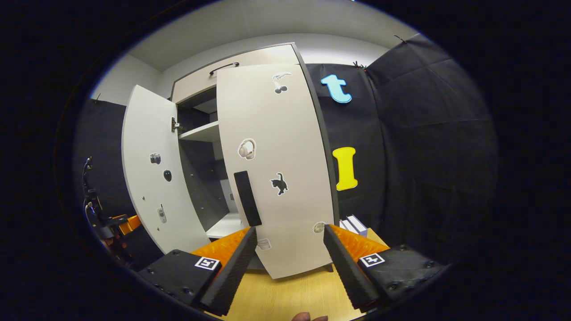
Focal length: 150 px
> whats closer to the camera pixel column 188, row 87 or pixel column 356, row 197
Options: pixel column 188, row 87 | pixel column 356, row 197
pixel column 188, row 87
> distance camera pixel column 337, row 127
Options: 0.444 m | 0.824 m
0.824 m
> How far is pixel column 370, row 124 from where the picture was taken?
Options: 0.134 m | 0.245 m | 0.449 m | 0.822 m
0.822 m
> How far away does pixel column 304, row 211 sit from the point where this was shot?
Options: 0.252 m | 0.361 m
0.361 m
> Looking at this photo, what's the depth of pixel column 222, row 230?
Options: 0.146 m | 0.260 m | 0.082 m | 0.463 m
0.463 m
